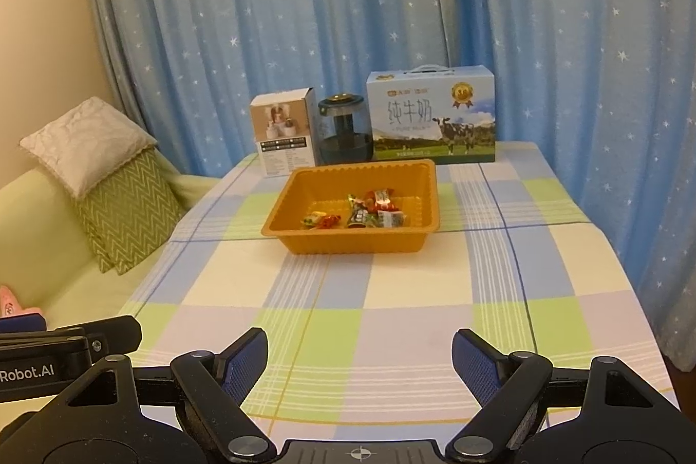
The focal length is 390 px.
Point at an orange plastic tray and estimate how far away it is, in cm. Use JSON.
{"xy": [322, 187], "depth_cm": 74.7}
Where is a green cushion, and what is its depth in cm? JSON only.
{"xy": [131, 213], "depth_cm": 126.5}
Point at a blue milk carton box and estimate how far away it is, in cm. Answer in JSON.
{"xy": [436, 113], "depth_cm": 78.9}
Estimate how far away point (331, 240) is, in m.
0.59
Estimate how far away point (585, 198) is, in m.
0.98
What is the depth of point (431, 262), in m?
0.58
